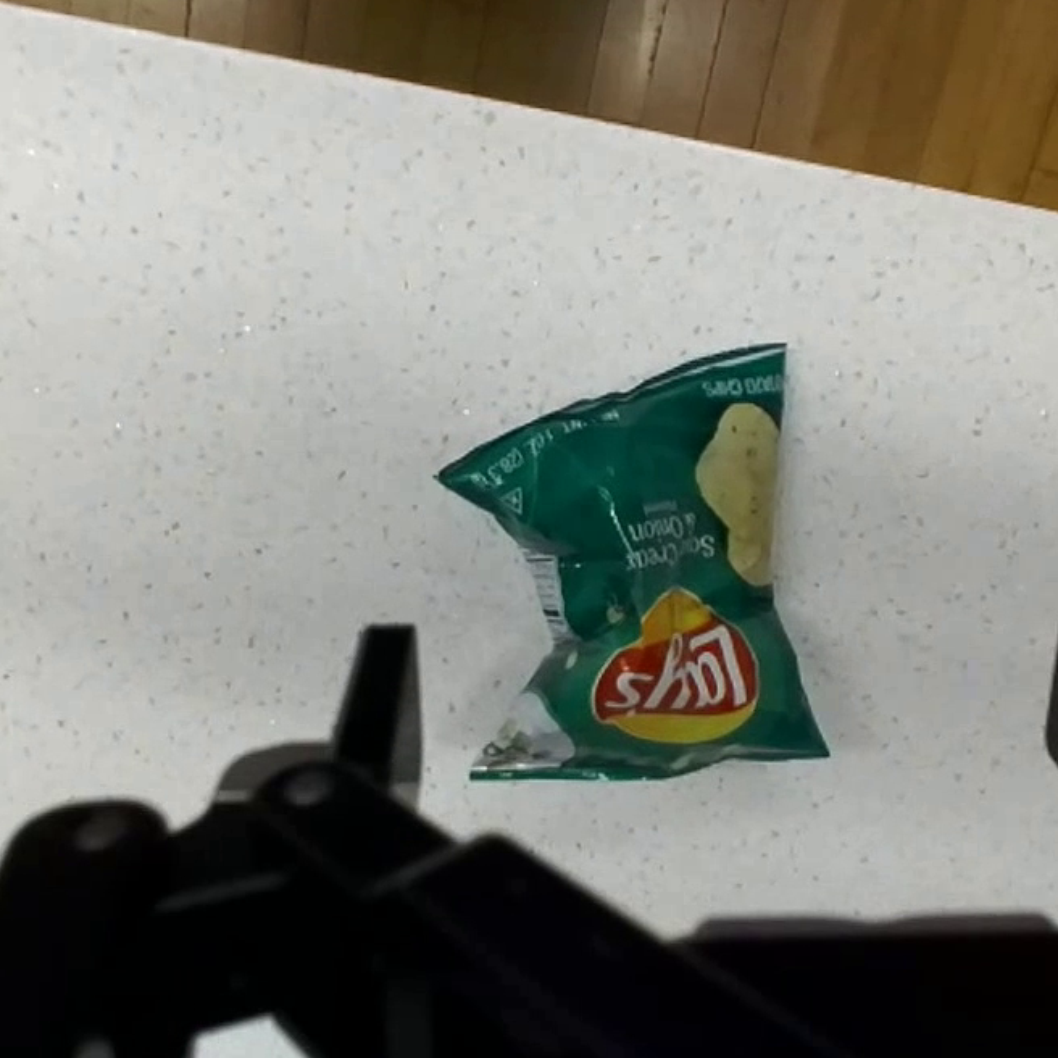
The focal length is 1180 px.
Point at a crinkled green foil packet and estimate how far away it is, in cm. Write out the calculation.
Position in the image: (658, 568)
Endpoints: (608, 393), (654, 779)
Size in the image = √((654 − 608)² + (779 − 393)²) = 389 px
True size ≈ 13.3 cm
Distance from the camera = focal length × true size / size in the image = 1180 × 13.3 / 389 = 40.3 cm
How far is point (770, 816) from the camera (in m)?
0.474
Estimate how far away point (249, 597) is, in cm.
44.2
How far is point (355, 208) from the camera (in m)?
0.397
